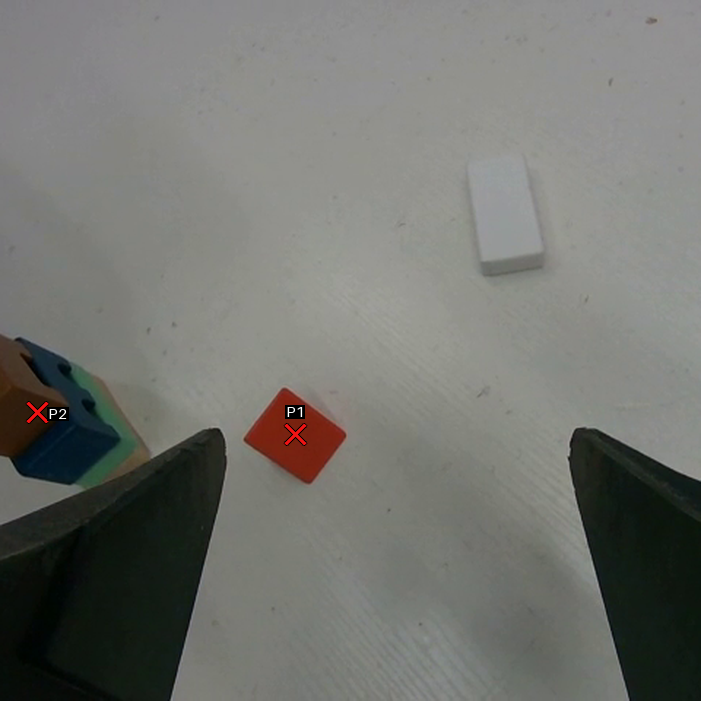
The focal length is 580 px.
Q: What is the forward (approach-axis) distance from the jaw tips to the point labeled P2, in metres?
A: 0.045 m
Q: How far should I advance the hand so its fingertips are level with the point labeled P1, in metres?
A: 0.058 m
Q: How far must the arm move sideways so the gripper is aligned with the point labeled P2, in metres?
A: 0.144 m left
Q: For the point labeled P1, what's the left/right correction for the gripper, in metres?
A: 0.048 m left
